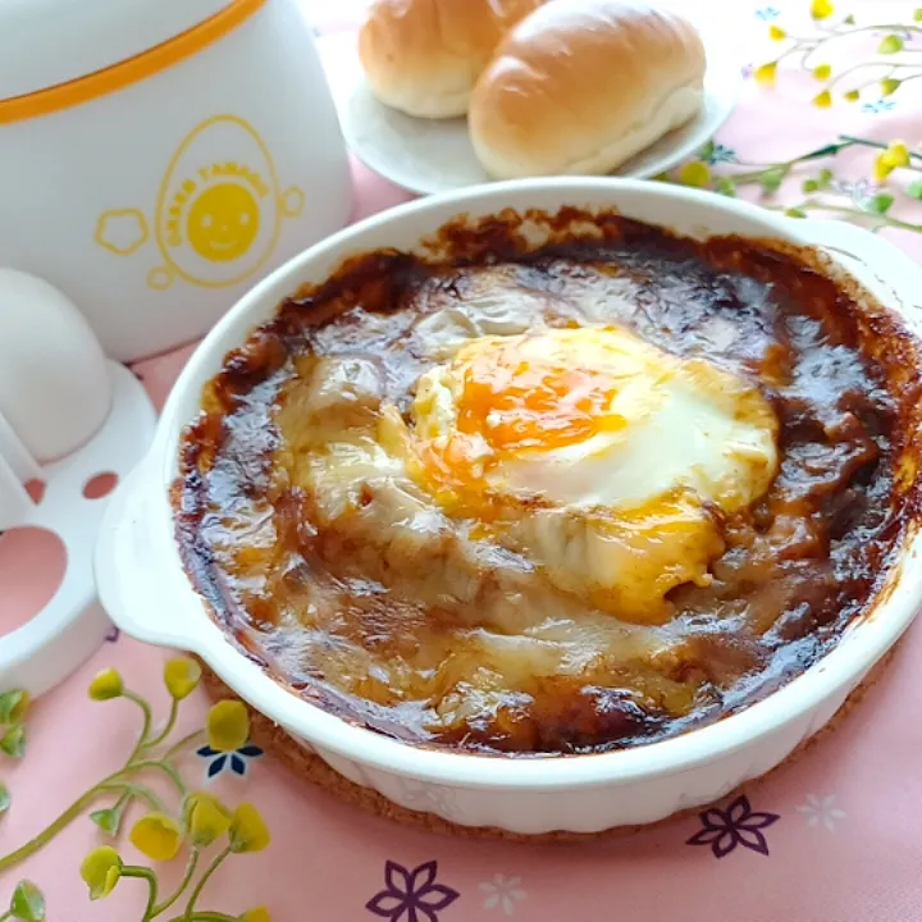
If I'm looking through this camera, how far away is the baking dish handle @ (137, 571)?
15.1 inches or so.
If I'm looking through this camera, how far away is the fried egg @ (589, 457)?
15.5 inches or so.
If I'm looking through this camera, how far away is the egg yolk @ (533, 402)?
16.2 inches or so.
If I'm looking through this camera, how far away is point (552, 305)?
17.7 inches or so.
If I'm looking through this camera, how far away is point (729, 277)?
17.5 inches or so.
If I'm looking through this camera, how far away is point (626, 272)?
18.0 inches or so.
